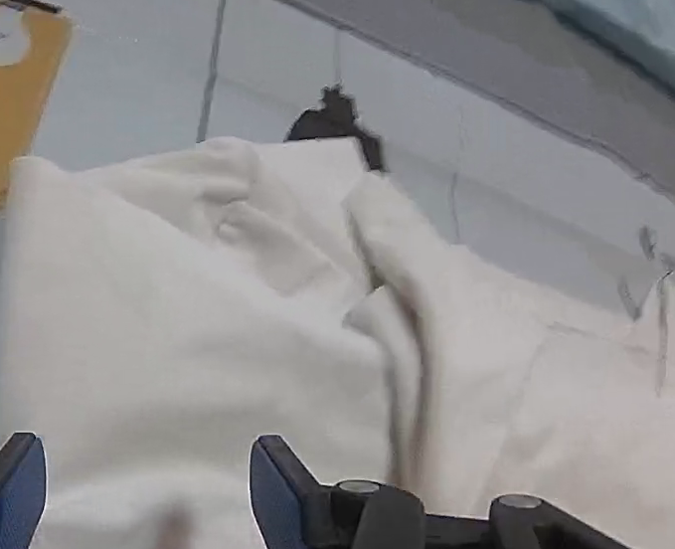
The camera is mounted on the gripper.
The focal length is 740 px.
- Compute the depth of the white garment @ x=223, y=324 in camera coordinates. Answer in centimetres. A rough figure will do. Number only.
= 25
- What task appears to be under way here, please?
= It looks like a piece of clothing is being handled, perhaps to fold or arrange it.
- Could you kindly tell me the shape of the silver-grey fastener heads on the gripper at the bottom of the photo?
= They look round, appearing as ovals from this angle.
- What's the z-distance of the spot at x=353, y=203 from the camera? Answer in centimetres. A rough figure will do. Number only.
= 33
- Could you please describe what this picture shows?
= A crumpled white garment lies on a pale surface, with dark and blue gripper parts along the bottom edge, a black object behind the fabric and a yellow-orange item in the top left corner.
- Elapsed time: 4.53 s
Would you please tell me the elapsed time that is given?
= 4.53 s
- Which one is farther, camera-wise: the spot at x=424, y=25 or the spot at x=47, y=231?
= spot at x=424, y=25
